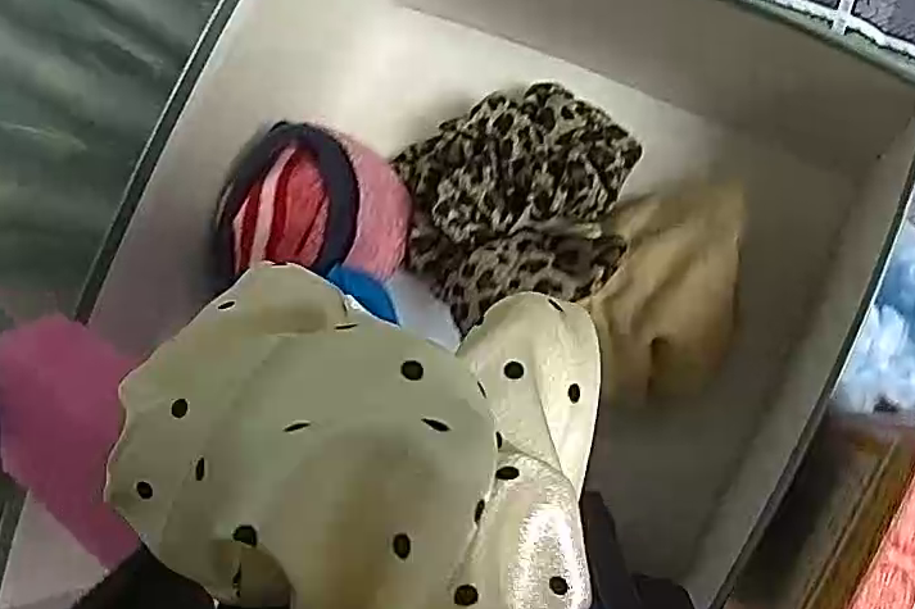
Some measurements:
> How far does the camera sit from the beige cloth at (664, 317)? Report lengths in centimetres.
I'd say 22.4 cm.
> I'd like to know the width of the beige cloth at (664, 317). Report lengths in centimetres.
Maybe 3.9 cm.
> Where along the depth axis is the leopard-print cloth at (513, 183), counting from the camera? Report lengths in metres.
Depth: 0.242 m.
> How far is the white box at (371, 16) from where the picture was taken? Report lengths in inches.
Estimated at 11.7 in.
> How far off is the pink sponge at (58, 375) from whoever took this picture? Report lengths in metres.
The camera is 0.160 m from the pink sponge at (58, 375).
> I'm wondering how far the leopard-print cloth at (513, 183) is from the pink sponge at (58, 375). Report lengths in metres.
roughly 0.144 m
